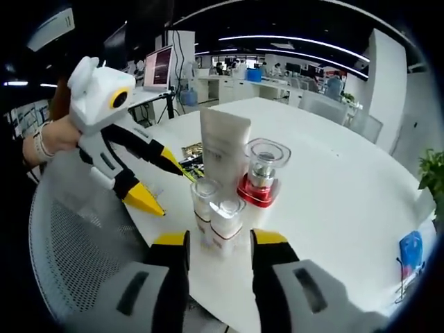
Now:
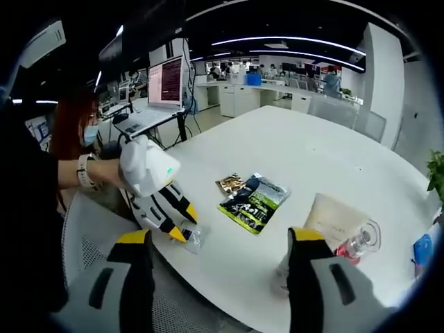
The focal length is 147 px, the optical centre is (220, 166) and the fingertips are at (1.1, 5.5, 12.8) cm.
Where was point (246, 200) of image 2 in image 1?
[201, 161]
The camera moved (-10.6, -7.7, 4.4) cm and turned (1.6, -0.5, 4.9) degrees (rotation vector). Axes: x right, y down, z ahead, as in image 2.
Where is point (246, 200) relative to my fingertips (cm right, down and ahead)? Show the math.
In image 1: (201, 161)
Lens distortion: small
Corrected for the turn = (201, 161) rotated by (-1.6, 0.5, -4.9) degrees = (202, 167)
Shift in x = 202 − 246 = -44 px
Pixels from centre = 202 − 220 = -18 px
Depth = (focal length × move right − pixels from centre × move ahead) / shift = (147 × (-10.6) − (-18) × 4.4) / (-44) = (-1558.2 − (-79.2)) / (-44) = -1479 / (-44) = 33.6 cm
Right of the camera ≈ 6.1 cm
Down from the camera ≈ 8.2 cm
Offset = (right, down, depth) − fingertips = (6.1, 8.2, 33.6) − (1.1, 5.5, 12.8) = (5.0, 2.7, 20.8) cm
Between the fingers? no
